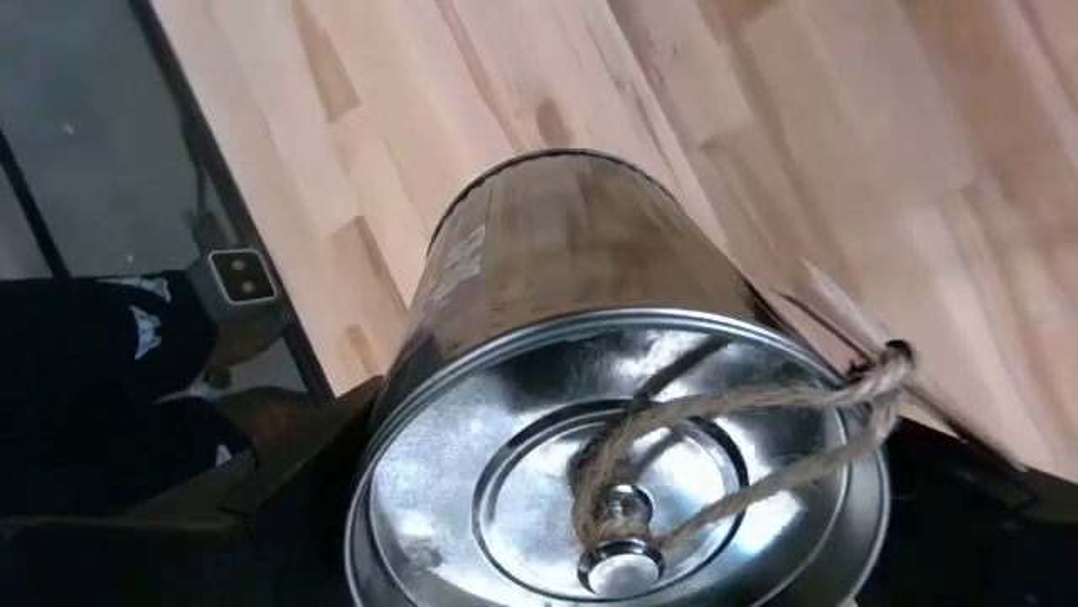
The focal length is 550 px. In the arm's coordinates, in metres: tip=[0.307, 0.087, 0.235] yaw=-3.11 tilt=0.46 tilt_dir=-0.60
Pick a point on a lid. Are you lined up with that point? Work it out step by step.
Lid: pixel (615, 491)
Where the gripper would land: (600, 397)
Offset right in the picture ≈ 0.012 m
Offset up in the picture ≈ -0.003 m
Picture right, in the arm's axes = (cos(yaw), sin(yaw)) = (cos(-3.11), sin(-3.11)) = (-1.000, -0.032)
Picture up, in the arm's axes = (-sin(yaw), cos(yaw)) = (0.032, -1.000)
Move = offset right · picture right + offset up · picture up = 0.012 · (-1.000, -0.032) + (-0.003) · (0.032, -1.000) = (-0.012, 0.003) m
Goal = tip + move = (0.307, 0.087) + (-0.012, 0.003) = (0.295, 0.090) m
Length of the move = √((-0.012)² + 0.003²) = 0.012 m
Lined up (within 0.02 m)? 0.012 < 0.02, so yes
